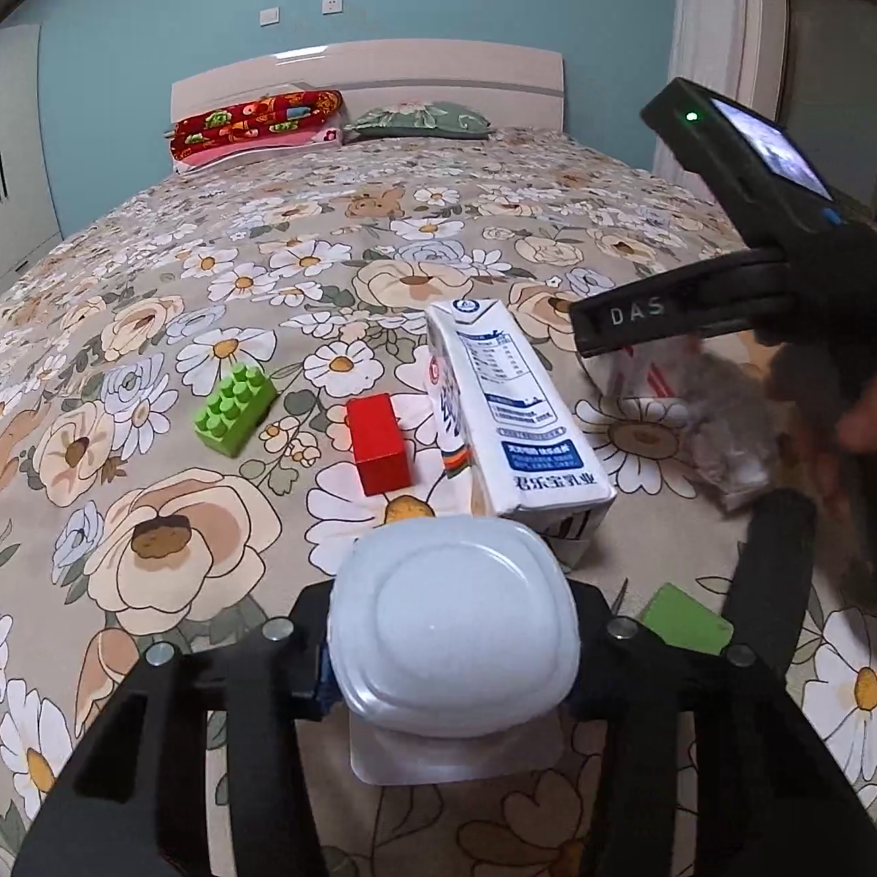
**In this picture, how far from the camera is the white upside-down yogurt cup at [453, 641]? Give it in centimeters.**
roughly 6.9 cm

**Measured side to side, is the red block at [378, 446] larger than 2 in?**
no

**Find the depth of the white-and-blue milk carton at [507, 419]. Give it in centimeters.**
roughly 12.8 cm

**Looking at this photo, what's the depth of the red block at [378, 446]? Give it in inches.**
roughly 6.2 in

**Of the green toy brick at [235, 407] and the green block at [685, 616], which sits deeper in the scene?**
the green toy brick

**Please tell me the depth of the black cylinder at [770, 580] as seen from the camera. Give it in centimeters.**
roughly 10.8 cm

